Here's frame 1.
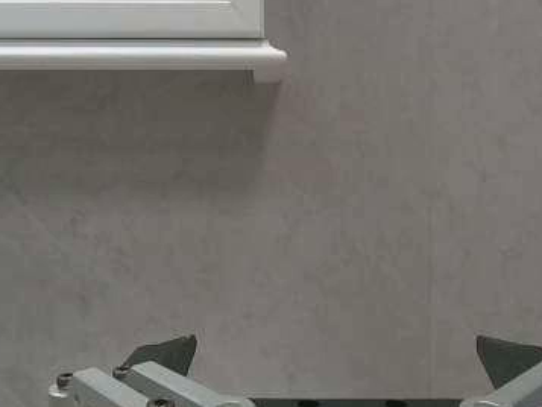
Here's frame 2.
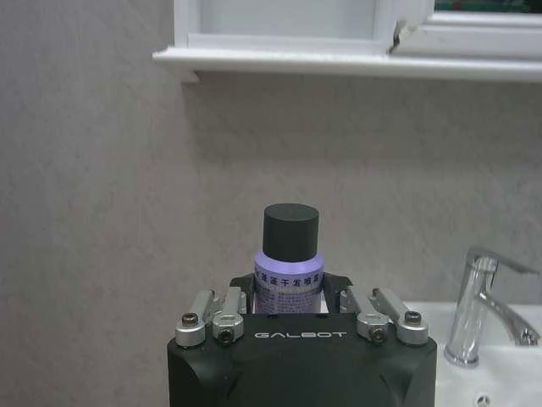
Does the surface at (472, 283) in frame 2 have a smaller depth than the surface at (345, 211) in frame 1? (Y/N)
Y
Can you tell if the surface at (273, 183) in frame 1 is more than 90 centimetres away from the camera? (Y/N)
N
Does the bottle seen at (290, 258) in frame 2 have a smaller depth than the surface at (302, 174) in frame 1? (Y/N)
Y
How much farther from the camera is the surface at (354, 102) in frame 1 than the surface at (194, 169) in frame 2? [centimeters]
10.7
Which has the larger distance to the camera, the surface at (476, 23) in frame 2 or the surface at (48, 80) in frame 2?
surface at (48, 80) in frame 2
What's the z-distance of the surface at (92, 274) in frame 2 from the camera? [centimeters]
54.1
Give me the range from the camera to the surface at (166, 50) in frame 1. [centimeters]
49.7
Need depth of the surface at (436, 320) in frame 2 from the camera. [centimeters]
54.8
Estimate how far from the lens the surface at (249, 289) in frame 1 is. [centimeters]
64.2
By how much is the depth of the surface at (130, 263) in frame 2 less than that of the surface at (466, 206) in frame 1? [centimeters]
8.7
